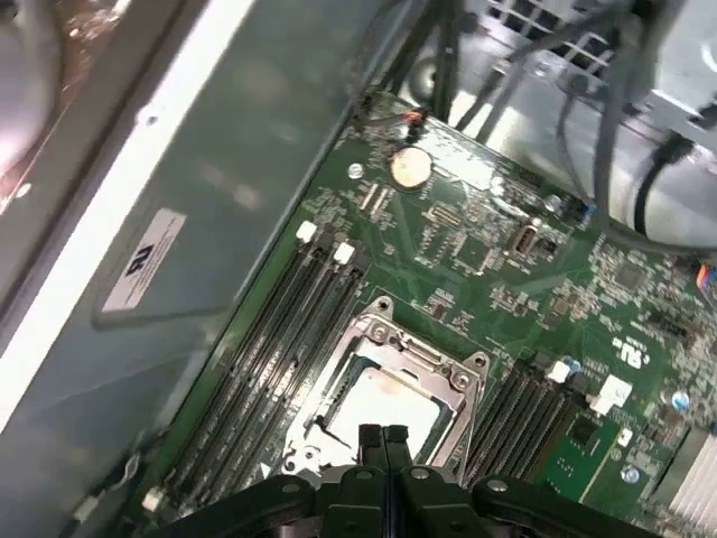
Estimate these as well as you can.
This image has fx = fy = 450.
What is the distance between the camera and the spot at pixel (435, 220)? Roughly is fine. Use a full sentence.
In this image, the depth of the spot at pixel (435, 220) is roughly 0.23 m.

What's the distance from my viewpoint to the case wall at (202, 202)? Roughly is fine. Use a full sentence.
The estimated depth of the case wall at (202, 202) from the camera is 0.13 m.

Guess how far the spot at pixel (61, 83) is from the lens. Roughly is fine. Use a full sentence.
Relative to the camera, the spot at pixel (61, 83) sits at a depth of 0.24 m.

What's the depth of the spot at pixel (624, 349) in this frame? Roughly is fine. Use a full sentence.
The camera's distance to the spot at pixel (624, 349) comes out to 0.22 m.

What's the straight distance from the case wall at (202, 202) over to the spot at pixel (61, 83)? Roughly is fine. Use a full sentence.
The real-world distance between the case wall at (202, 202) and the spot at pixel (61, 83) is approximately 0.19 m.

